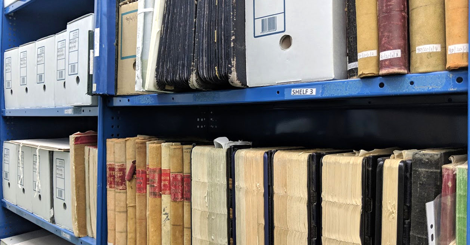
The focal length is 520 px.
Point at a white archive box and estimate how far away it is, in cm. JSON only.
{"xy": [78, 61], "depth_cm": 199.2}
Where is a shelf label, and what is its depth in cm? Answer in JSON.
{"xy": [302, 92], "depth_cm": 137.9}
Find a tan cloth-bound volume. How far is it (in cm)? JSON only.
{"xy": [80, 179], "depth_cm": 202.3}
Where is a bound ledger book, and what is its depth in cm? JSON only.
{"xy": [120, 191], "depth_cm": 185.9}
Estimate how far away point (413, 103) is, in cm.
164.3
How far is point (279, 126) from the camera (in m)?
1.969
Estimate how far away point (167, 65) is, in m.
1.595
